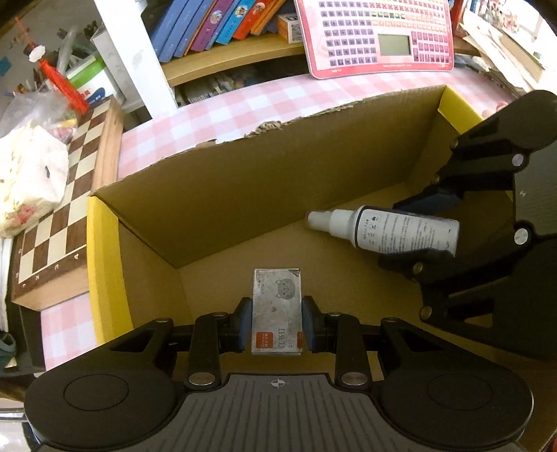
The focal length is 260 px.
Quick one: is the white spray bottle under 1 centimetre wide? no
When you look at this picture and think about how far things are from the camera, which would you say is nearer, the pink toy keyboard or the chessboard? chessboard
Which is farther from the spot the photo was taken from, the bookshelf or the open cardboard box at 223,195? bookshelf
